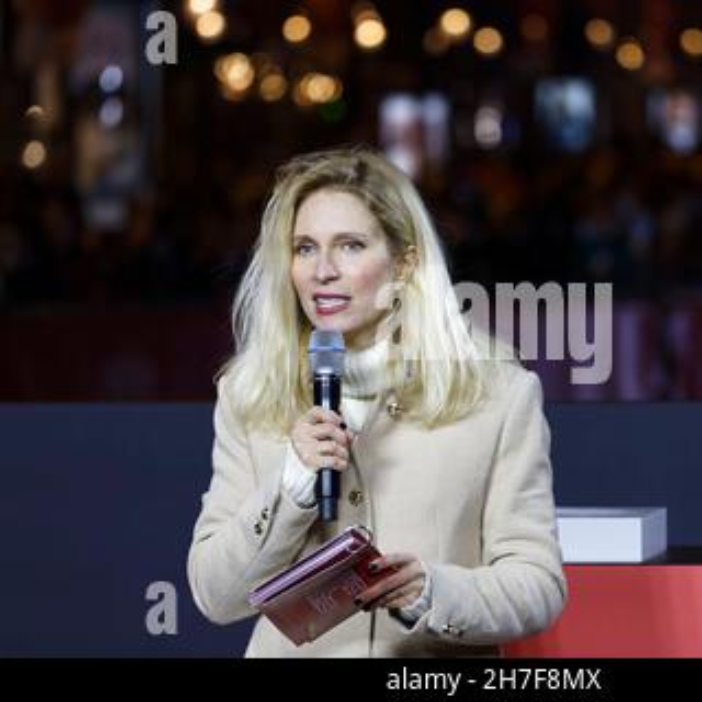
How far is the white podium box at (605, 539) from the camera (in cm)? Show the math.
Edges: (557, 533), (667, 533)
Actual size ≈ 26.2 cm
Size in the image = 667 − 557 = 110 px
Focal length ≈ 5140 px
Depth = focal length × actual size / size in the image = 5140 × 26.2 / 110 = 1224.3 cm
